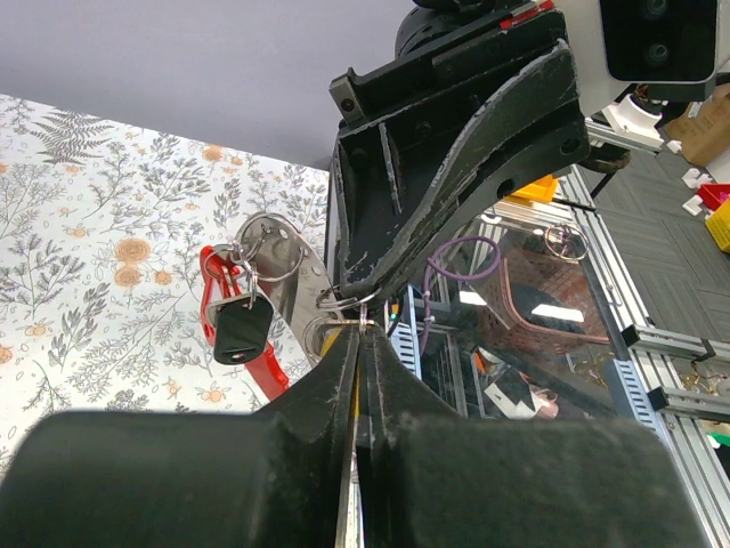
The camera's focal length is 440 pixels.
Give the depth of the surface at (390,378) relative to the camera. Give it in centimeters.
9.5 centimeters

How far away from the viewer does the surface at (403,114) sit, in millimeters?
185 millimeters

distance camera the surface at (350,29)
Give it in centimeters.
64.2 centimeters

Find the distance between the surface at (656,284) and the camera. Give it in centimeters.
231.0 centimeters

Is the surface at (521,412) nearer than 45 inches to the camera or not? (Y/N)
Y

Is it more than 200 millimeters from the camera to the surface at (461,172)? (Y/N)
N

